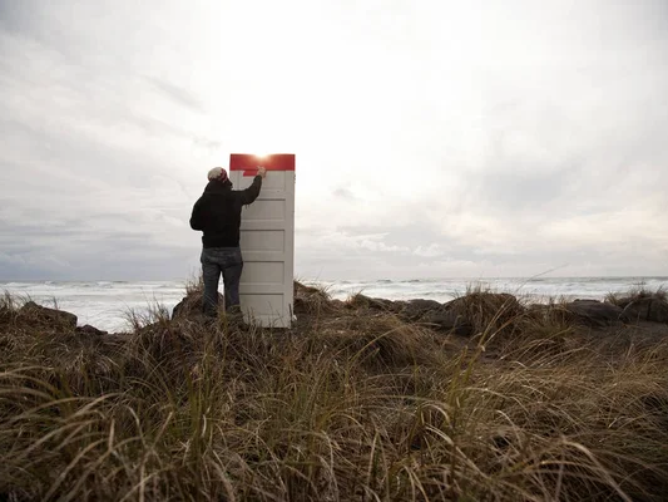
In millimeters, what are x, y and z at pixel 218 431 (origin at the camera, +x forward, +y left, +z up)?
(2389, 626, -977)

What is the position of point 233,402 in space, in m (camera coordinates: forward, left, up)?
(3.12, 0.71, -1.07)

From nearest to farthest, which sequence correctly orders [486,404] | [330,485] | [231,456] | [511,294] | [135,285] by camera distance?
1. [330,485]
2. [231,456]
3. [486,404]
4. [511,294]
5. [135,285]

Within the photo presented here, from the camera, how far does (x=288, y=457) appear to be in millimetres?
2163

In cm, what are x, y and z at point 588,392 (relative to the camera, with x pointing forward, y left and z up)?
(320, -190, -105)

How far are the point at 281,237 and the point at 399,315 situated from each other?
225 cm

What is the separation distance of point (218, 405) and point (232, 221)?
3603mm

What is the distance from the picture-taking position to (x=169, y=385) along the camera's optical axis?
401 cm

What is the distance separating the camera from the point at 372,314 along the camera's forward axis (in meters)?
6.80

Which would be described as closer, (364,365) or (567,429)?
(567,429)

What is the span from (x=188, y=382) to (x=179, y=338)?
3.17 metres

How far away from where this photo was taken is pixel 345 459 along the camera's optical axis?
7.09 feet

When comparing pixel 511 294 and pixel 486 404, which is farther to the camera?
pixel 511 294

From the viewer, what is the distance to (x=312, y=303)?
24.4 feet

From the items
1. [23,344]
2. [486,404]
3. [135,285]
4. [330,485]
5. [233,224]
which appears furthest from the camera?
[135,285]

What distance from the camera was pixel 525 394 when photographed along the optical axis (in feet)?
9.98

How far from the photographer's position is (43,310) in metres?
7.42

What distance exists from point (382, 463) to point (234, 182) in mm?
5121

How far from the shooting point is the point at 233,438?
2.59 m

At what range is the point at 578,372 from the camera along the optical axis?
3.98m

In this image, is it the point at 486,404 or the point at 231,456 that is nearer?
the point at 231,456

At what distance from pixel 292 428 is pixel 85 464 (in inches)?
36.6

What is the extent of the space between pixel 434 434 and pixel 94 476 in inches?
68.6
